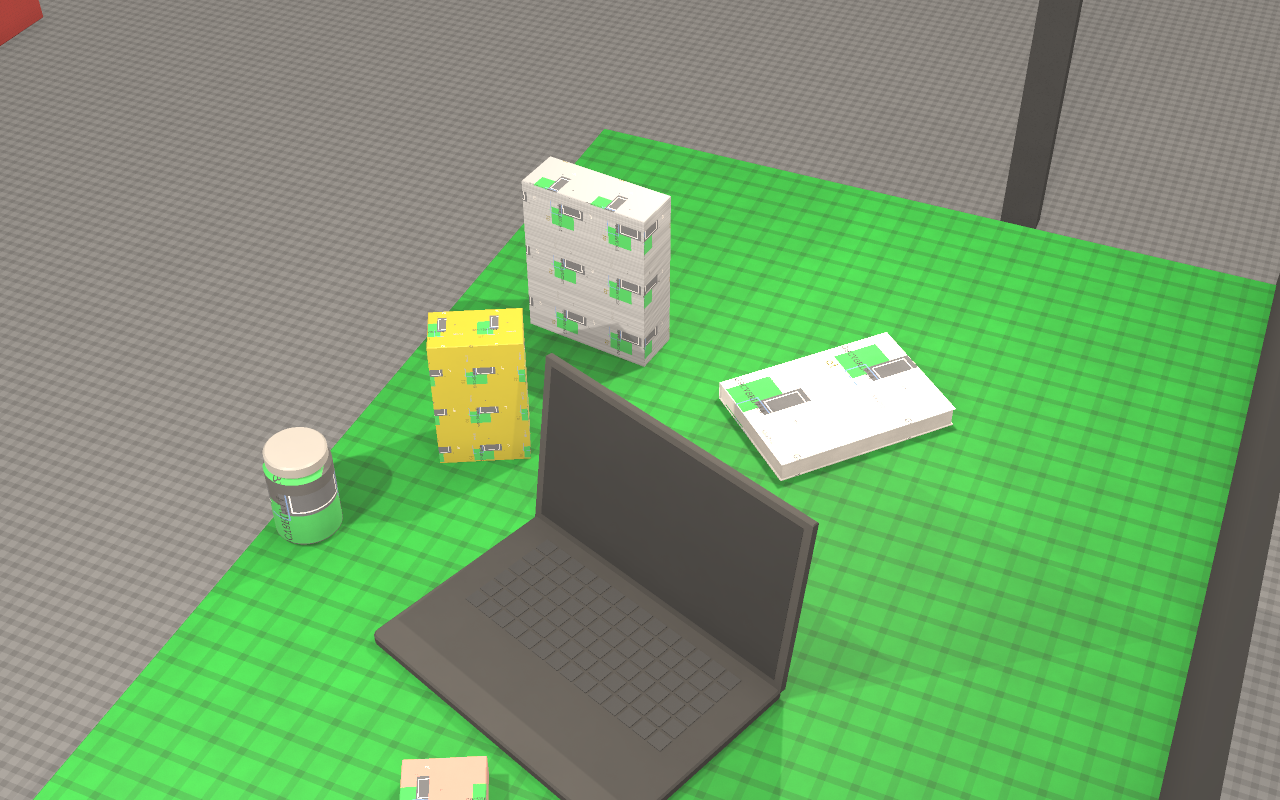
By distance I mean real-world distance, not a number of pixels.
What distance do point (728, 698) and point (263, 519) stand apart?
1538 mm

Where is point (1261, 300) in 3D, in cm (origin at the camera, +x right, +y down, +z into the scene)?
(75.8, -12.1, 193.8)

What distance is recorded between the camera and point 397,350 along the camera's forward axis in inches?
124.60

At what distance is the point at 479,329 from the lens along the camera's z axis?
164.2cm

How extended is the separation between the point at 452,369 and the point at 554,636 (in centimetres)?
30.4

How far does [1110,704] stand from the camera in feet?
4.858

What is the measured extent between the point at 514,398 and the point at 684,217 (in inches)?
19.80

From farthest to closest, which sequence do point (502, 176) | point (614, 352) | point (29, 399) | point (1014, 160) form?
1. point (502, 176)
2. point (1014, 160)
3. point (29, 399)
4. point (614, 352)

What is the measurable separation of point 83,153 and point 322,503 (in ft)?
7.937

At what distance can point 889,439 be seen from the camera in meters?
1.742

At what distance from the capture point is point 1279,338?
5.171ft

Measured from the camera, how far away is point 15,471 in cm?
290.9

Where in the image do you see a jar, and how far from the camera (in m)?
(302,485), 1.576 m

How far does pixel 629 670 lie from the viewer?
1497 millimetres

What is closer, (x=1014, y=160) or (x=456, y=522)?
(x=456, y=522)

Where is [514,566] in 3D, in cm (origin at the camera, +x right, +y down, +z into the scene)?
(-12.6, 16.7, 159.6)

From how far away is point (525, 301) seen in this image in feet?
6.371

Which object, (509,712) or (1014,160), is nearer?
(509,712)

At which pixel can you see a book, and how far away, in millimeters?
[835,405], 1761 millimeters
